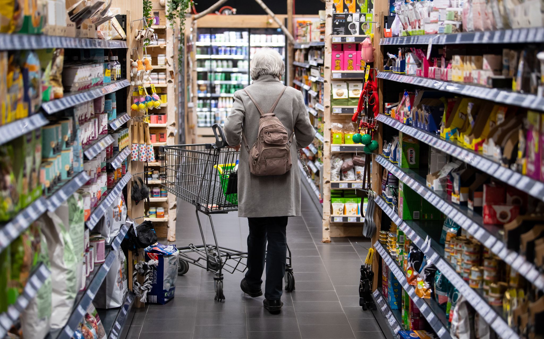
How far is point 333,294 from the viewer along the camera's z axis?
488 cm

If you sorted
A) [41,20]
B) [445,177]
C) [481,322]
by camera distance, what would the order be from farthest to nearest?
[445,177]
[481,322]
[41,20]

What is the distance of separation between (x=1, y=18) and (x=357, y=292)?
3806 mm

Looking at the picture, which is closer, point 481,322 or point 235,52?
point 481,322

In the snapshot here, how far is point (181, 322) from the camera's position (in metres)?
4.27

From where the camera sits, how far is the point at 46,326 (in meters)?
2.25

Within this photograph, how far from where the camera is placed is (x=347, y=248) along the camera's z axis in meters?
6.26

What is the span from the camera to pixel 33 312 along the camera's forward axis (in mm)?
2152

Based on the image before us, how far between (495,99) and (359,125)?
7.80 feet

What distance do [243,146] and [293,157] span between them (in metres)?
0.38

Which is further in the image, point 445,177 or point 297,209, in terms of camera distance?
point 297,209

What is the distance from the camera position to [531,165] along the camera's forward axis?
2.03 metres

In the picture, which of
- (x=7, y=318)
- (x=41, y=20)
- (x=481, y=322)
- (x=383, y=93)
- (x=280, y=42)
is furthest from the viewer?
(x=280, y=42)

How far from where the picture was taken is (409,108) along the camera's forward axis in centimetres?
370

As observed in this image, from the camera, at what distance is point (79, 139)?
2869 mm

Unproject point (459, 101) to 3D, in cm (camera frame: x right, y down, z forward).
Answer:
(97, -35, 303)

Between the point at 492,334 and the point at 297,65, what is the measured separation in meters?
7.79

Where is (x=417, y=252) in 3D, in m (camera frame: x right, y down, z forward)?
(0.90, 0.51, 3.62)

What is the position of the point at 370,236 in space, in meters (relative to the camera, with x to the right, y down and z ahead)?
(0.76, 0.52, 4.55)

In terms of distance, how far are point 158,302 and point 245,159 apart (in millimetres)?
1355

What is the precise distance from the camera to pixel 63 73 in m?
2.85

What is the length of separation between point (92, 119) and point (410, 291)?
6.87 feet

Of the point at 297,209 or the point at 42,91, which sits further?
the point at 297,209
